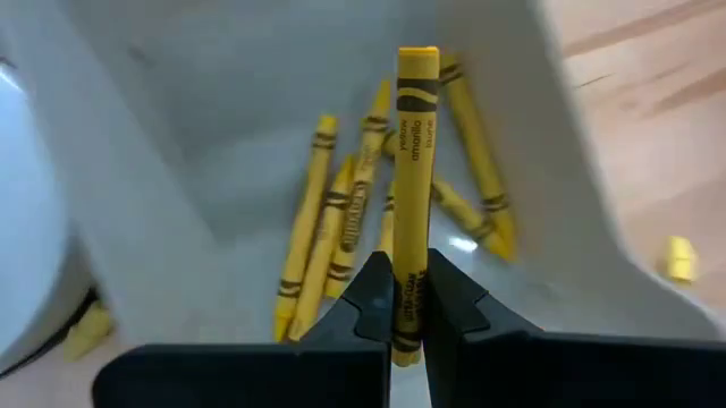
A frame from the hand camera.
For reaching the yellow stub seen at [682, 261], does the white bin seen at [185, 86] go up or down in the picture?
=> Down.
Direction check: does moving the yellow crayon seen at [377, 120] to the white bin seen at [185, 86] mean going left or right in the image?
=> Left.
Relative to the yellow stub seen at [682, 261], tell me if the white bin seen at [185, 86] is right or left in the image.
=> Left.
Image question: is the yellow crayon seen at [377, 120] up or down from the yellow stub seen at [682, 261]?
=> Up.
